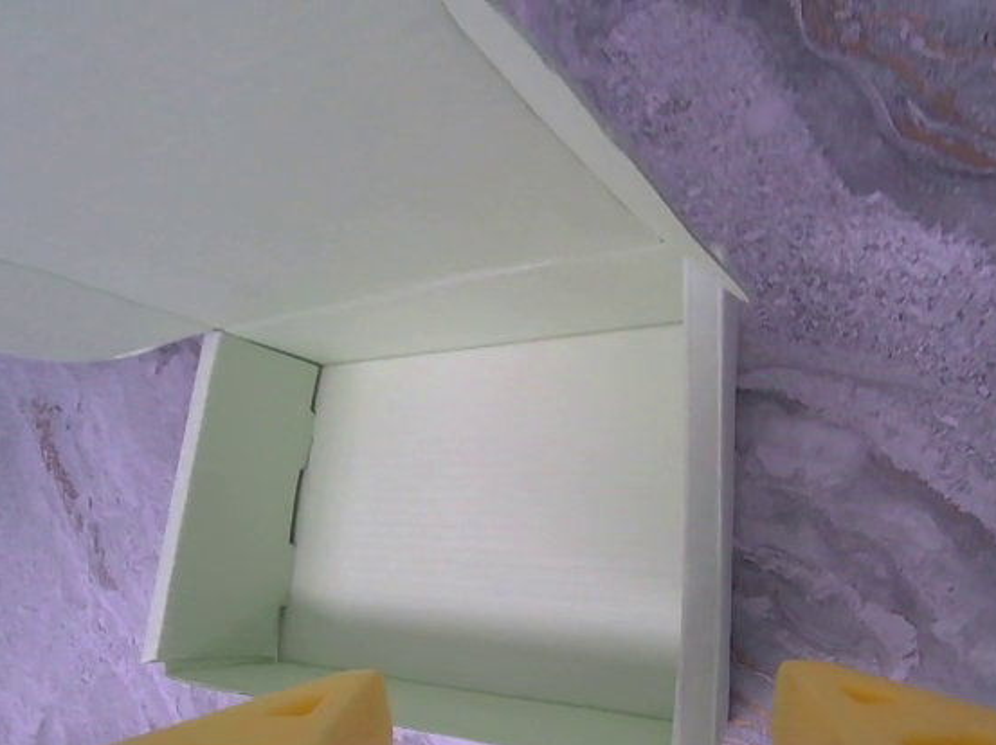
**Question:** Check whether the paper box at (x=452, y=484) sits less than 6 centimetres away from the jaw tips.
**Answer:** no

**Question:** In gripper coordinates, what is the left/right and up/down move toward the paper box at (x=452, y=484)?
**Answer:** left 3.6 centimetres / down 3.1 centimetres

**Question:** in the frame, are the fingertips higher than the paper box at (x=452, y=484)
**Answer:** no

